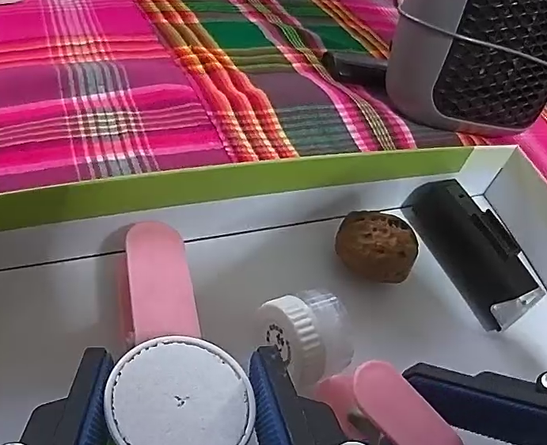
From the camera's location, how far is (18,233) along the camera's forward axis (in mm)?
129

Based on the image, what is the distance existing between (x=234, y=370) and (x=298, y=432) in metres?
0.03

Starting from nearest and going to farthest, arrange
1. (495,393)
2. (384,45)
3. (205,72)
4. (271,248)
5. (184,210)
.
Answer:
(495,393), (184,210), (271,248), (205,72), (384,45)

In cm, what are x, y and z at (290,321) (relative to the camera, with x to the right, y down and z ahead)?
(0.5, 2.6, 12.8)

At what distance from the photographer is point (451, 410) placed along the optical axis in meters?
0.13

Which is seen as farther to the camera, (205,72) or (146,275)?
(205,72)

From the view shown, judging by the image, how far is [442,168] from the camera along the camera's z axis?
202mm

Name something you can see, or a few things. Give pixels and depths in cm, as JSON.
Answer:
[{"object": "plaid cloth", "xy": [23, 96], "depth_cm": 19.6}]

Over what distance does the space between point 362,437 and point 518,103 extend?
0.21m

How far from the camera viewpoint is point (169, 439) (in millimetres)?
94

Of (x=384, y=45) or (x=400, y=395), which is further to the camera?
(x=384, y=45)

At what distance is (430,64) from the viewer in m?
0.23

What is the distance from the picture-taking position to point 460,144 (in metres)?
0.27

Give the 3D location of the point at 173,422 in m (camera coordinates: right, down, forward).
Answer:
(-0.020, 0.043, 0.096)

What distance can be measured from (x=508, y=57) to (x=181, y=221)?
193mm

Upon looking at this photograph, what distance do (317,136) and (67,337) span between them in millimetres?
150

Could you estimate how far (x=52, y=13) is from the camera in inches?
9.92

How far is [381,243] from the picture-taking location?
6.44 inches
